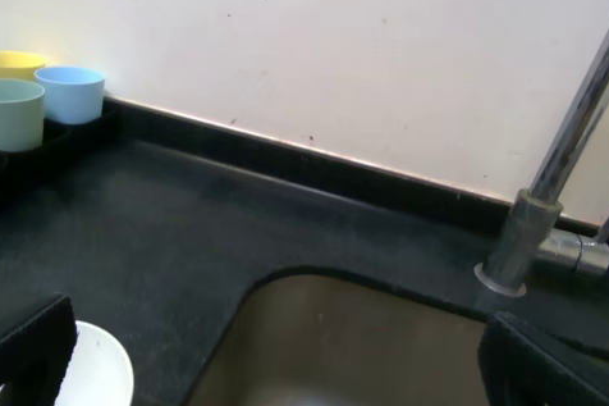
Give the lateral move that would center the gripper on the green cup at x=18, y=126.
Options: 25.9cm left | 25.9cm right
25.9cm left
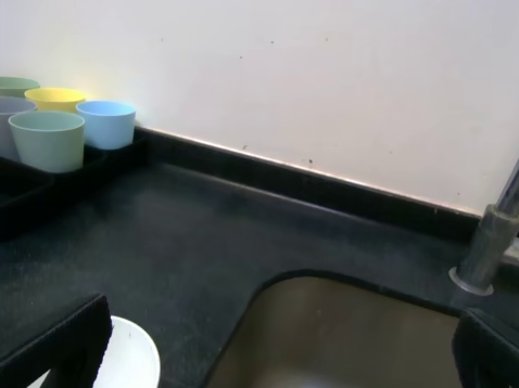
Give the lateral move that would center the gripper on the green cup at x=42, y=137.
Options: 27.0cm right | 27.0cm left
27.0cm left
